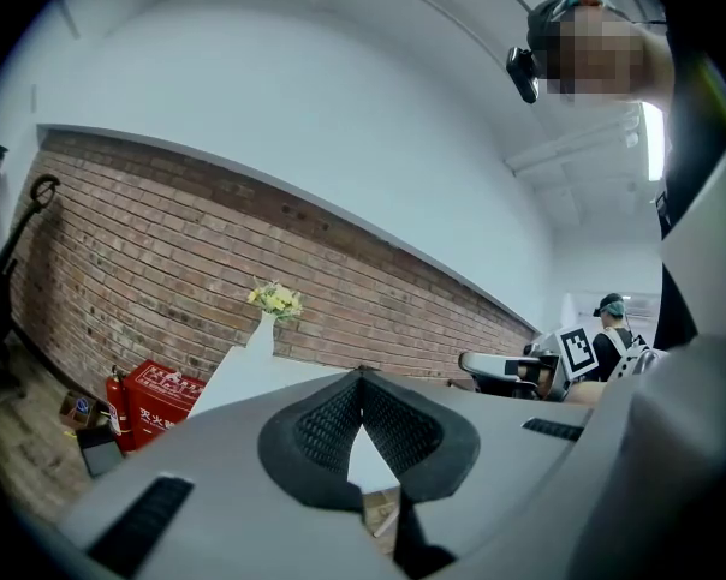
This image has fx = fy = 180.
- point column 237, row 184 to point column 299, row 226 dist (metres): 0.328
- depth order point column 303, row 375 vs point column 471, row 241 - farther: point column 471, row 241
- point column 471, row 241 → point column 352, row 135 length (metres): 0.880
